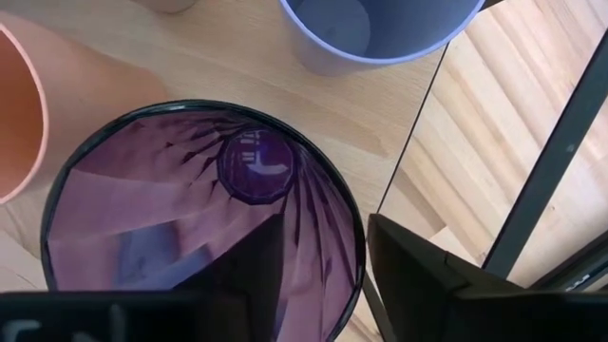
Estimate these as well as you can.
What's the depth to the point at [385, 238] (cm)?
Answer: approximately 9.0 centimeters
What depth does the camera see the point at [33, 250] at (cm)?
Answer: approximately 29.1 centimeters
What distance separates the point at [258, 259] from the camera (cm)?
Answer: approximately 7.1 centimeters
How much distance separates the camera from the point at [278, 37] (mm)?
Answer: approximately 224 millimeters
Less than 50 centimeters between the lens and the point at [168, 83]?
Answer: yes
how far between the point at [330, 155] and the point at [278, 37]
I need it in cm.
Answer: approximately 9.5 centimeters
